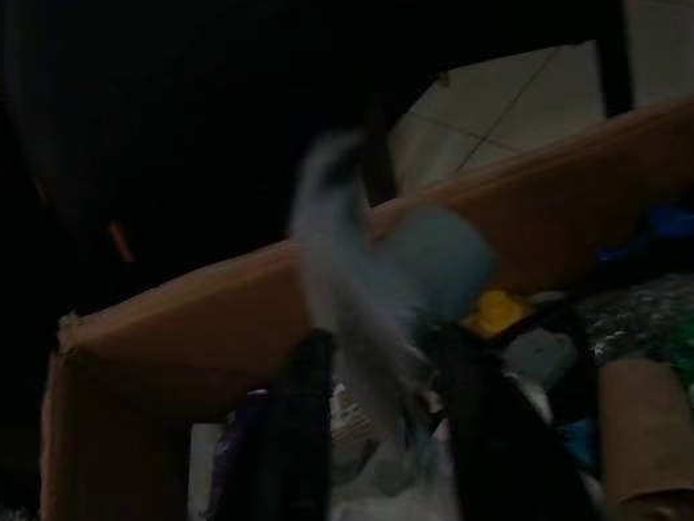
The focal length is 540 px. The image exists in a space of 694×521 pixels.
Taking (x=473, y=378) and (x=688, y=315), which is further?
(x=688, y=315)

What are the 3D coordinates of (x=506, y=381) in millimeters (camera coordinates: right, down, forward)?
(25, 19, 85)

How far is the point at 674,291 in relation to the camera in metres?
0.255

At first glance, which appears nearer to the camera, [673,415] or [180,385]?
[673,415]

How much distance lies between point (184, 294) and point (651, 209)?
9.53 inches

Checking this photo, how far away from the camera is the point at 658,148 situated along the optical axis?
0.254 m

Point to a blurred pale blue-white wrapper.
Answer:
(393, 255)

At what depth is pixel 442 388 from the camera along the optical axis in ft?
0.290

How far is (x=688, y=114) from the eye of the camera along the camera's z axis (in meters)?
0.244

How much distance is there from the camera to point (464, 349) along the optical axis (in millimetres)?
91

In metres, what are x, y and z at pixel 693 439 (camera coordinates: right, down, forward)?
(0.134, 0.069, 0.210)

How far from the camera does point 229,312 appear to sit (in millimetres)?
256

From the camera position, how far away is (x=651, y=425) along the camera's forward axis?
0.212 metres

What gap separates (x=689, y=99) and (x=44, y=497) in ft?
1.056

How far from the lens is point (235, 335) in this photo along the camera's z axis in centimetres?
26.9

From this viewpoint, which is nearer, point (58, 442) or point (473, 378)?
point (473, 378)

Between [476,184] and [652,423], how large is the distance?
0.120 meters

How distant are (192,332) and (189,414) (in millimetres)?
76
